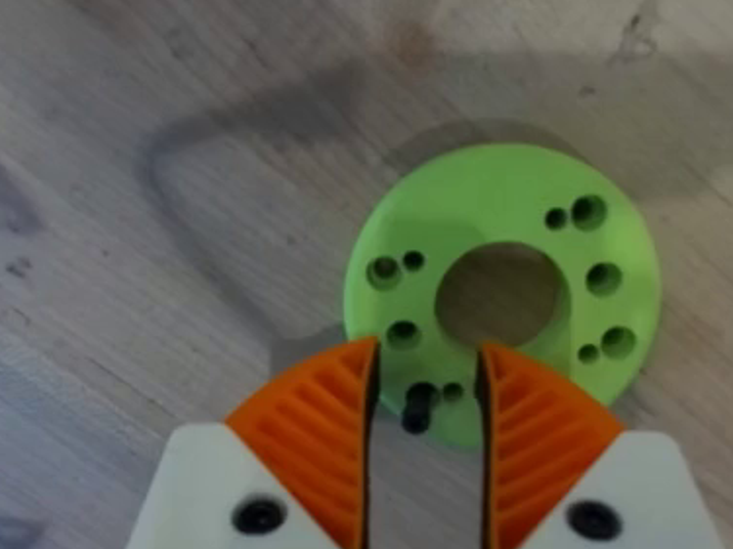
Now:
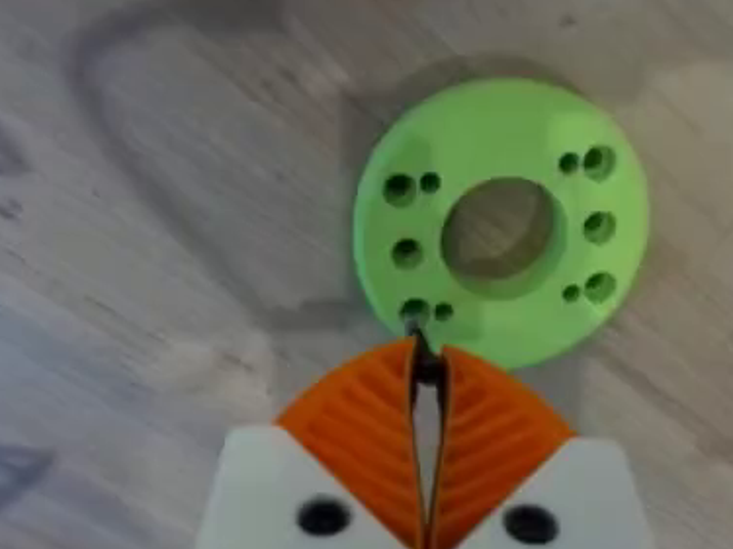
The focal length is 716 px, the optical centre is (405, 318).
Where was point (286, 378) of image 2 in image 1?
hidden
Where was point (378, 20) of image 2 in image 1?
[391, 85]
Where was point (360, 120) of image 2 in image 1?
[372, 183]
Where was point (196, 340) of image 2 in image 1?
[198, 408]
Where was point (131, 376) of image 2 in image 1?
[130, 444]
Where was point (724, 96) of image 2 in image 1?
out of view
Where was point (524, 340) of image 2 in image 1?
hidden
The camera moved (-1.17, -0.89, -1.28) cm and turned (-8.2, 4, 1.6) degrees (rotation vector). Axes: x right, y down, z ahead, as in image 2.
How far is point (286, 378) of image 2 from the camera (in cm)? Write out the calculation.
Same point in image 1: hidden, so can't triangulate
Depth by eye ≈ 24.4 cm
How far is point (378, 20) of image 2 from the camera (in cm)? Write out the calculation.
Same point in image 1: (391, 85)
Lens distortion: small
With the camera's turn undone = (391, 85) rotated by (8.2, -4, -1.6) degrees = (330, -35)
Parallax in y = -35 - 20 = -55 px
Pixels from centre = -35 - 318 = -353 px
Depth = (focal length × move down - pixels from centre × move ahead) / parallax = (716 × (-0.89) - (-353) × (-1.28)) / (-55) = (-637.24 - 451.84) / (-55) = -1089.08 / (-55) = 19.8 cm
